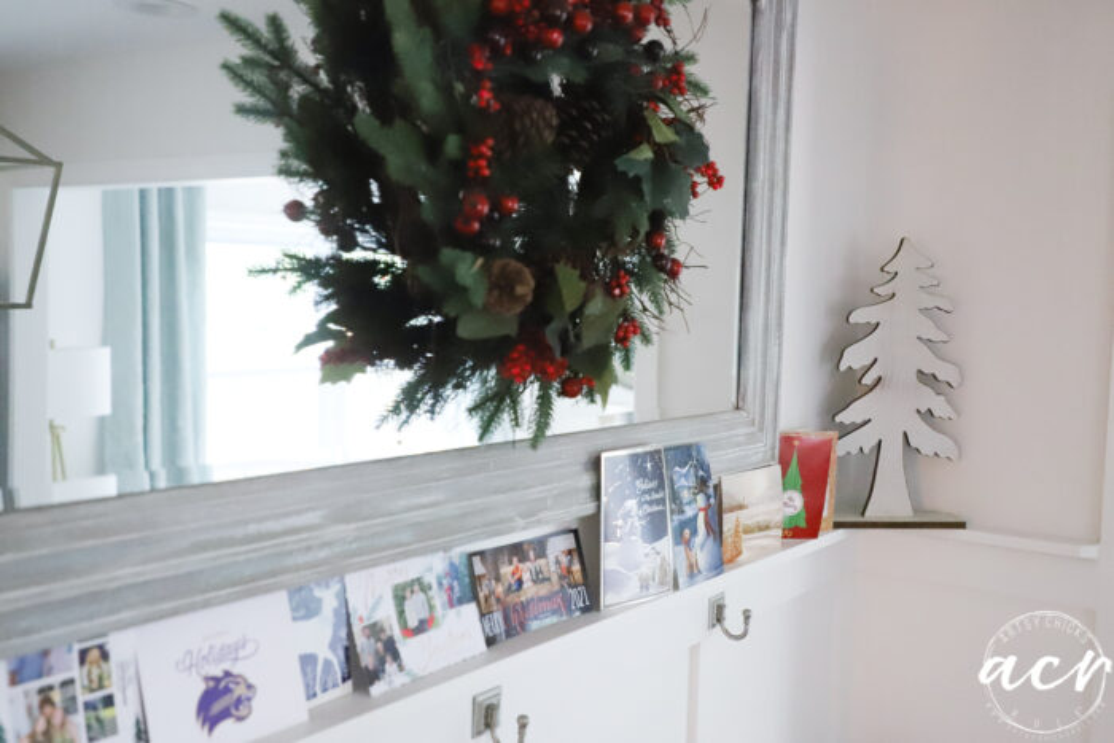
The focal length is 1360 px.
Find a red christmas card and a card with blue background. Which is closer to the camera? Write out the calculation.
Red christmas card: pixel (807, 482), depth ~ 196.8 cm
Card with blue background: pixel (694, 514), depth ~ 171.0 cm
Compare the depths: 171.0 < 196.8
Answer: card with blue background
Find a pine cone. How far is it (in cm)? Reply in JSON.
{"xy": [581, 128], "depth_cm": 141.3}
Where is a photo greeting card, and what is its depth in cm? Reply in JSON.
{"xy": [634, 527], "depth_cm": 162.0}
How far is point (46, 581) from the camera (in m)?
1.152
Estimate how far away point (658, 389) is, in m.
1.674
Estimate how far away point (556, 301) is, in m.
1.354
